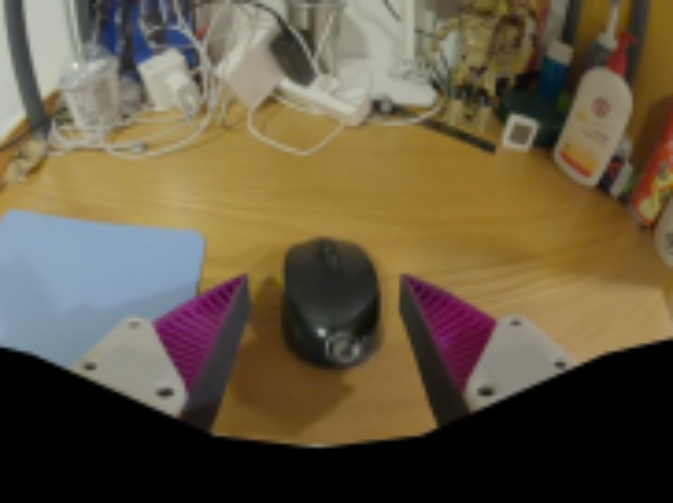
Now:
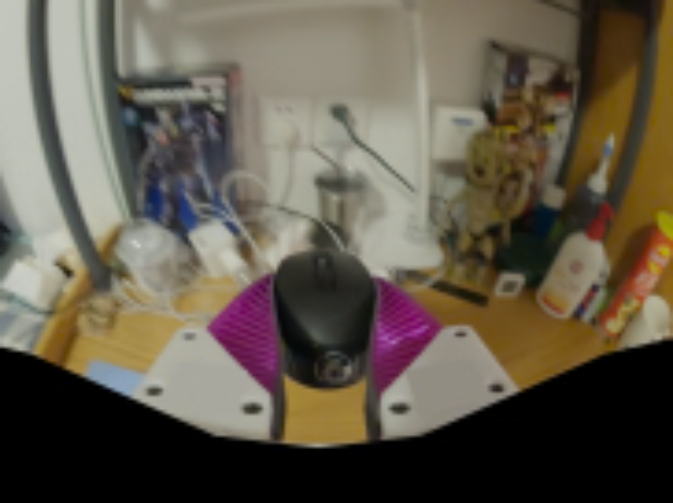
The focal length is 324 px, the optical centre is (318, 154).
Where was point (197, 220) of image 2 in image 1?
[150, 51]
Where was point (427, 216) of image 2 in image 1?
[414, 48]
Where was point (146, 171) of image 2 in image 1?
[101, 4]
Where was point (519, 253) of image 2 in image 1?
[526, 104]
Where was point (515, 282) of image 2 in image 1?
[527, 129]
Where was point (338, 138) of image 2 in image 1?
out of view
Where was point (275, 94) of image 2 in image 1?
out of view
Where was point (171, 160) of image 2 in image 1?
out of view
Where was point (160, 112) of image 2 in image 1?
out of view
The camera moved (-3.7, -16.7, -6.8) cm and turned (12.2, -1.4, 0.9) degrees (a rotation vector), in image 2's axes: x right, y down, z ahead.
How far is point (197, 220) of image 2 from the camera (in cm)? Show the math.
In image 1: (150, 51)
Lens distortion: too large to triangulate
Depth by eye ≈ 51.5 cm
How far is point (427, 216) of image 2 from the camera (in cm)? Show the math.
In image 1: (414, 48)
Lens distortion: too large to triangulate
Depth by eye ≈ 52.5 cm
